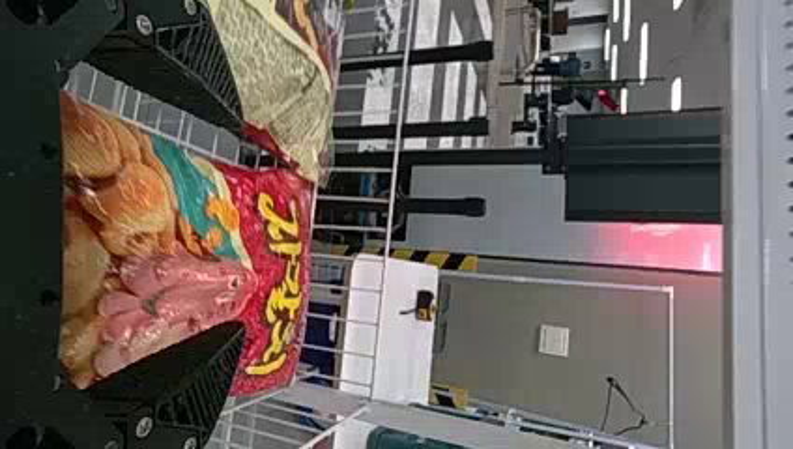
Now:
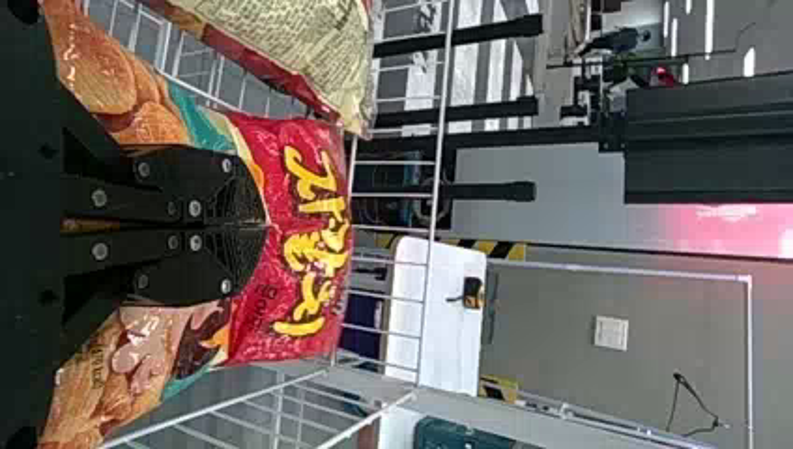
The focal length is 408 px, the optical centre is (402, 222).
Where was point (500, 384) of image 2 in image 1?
[451, 391]
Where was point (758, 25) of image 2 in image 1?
[683, 57]
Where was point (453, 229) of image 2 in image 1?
[407, 241]
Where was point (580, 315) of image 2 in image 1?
[525, 324]
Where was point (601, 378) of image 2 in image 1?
[544, 384]
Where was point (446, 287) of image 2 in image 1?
[399, 301]
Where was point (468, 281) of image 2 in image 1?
[421, 294]
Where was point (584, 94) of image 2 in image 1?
[534, 111]
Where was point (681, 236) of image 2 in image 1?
[616, 250]
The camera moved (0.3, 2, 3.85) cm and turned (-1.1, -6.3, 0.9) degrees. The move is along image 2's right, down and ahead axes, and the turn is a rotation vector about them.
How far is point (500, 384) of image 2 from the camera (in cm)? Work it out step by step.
Same point in image 1: (451, 391)
Lens distortion: small
Without the rotation = (451, 391) rotated by (1.1, 6.3, -0.9) degrees = (499, 384)
Shift in x = 499 − 500 = -1 px, too small to triangulate
Depth ≈ 180.4 cm
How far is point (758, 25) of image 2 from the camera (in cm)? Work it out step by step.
Same point in image 1: (683, 57)
Lens distortion: small
Without the rotation = (683, 57) rotated by (1.1, 6.3, -0.9) degrees = (755, 27)
Shift in x = 755 − 758 = -3 px, too small to triangulate
Depth ≈ 467.0 cm
